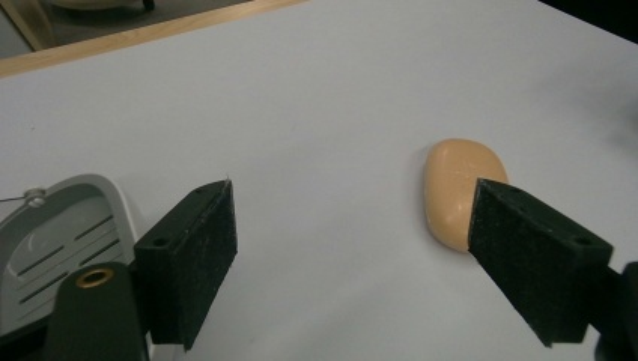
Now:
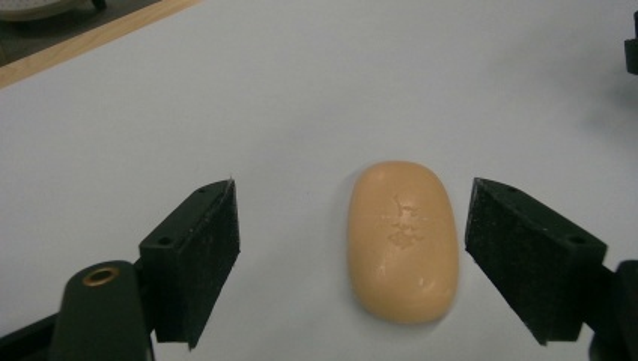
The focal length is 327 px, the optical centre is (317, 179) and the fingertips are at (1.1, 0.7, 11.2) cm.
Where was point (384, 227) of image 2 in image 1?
[458, 181]
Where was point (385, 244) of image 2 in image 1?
[460, 194]
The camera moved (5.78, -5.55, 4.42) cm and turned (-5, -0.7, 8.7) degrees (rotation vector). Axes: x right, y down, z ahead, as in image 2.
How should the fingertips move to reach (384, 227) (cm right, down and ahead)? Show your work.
In image 1: (458, 181)
Lens distortion: small
With the camera's turn undone = (458, 181) rotated by (5, 0.7, -8.7) degrees = (460, 130)
Shift in y = 130 - 227 = -97 px
Pixels from centre = 130 - 179 = -49 px
Depth = (focal length * move down - pixels from centre * move ahead) / shift = (327 * (-5.55) - (-49) * 4.42) / (-97) = (-1814.85 - (-216.58)) / (-97) = -1598.27 / (-97) = 16.5 cm
Right of the camera = (x - centre x) * depth / focal length = (384 - 317) * 16.5 / 327 = 3.4 cm
Down from the camera = (y - centre y) * depth / focal length = (227 - 179) * 16.5 / 327 = 2.4 cm
Offset = (right, down, depth) - fingertips = (3.4, 2.4, 16.5) - (1.1, 0.7, 11.2) = (2.3, 1.7, 5.3) cm
Between the fingers? no
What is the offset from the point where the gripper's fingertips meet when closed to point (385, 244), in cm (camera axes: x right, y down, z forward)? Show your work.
In image 1: (460, 194)
Lens distortion: small
With the camera's turn undone = (460, 194) rotated by (5, 0.7, -8.7) degrees = (464, 143)
Shift in y = 143 - 244 = -101 px
Pixels from centre = 143 - 179 = -36 px
Depth = (focal length * move down - pixels from centre * move ahead) / shift = (327 * (-5.55) - (-36) * 4.42) / (-101) = (-1814.85 - (-159.12)) / (-101) = -1655.73 / (-101) = 16.4 cm
Right of the camera = (x - centre x) * depth / focal length = (385 - 317) * 16.4 / 327 = 3.4 cm
Down from the camera = (y - centre y) * depth / focal length = (244 - 179) * 16.4 / 327 = 3.3 cm
Offset = (right, down, depth) - fingertips = (3.4, 3.3, 16.4) - (1.1, 0.7, 11.2) = (2.3, 2.6, 5.2) cm
Between the fingers? no
